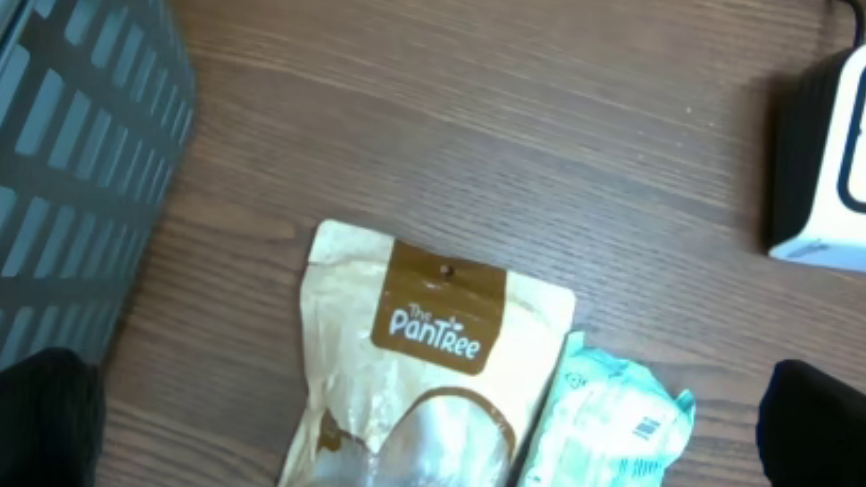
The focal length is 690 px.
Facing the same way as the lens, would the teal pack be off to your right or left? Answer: Right
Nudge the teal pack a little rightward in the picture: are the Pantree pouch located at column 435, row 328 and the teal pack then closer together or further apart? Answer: Further apart
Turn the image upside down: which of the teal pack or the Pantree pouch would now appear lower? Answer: The Pantree pouch
